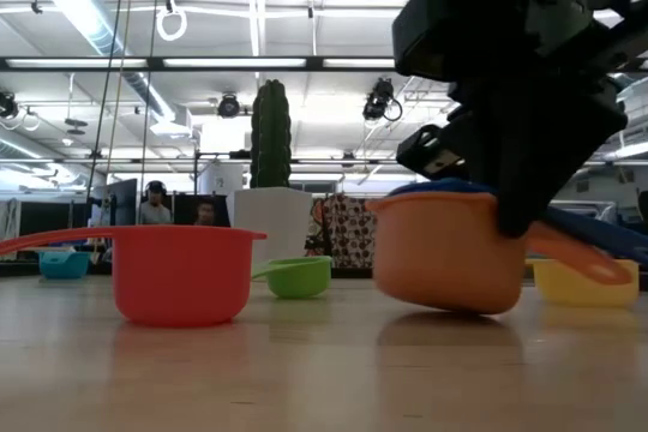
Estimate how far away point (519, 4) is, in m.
0.204
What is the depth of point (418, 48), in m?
0.219
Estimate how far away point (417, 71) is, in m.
0.238
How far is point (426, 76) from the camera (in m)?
0.242
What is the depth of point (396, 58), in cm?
23.3
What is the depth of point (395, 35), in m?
0.237
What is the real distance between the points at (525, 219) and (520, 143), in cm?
3.7
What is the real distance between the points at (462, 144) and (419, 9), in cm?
8.0
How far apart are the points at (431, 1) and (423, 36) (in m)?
0.018
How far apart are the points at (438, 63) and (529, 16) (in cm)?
4.7
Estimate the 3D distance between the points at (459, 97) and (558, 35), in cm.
5.7
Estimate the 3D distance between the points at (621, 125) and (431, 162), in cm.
12.0
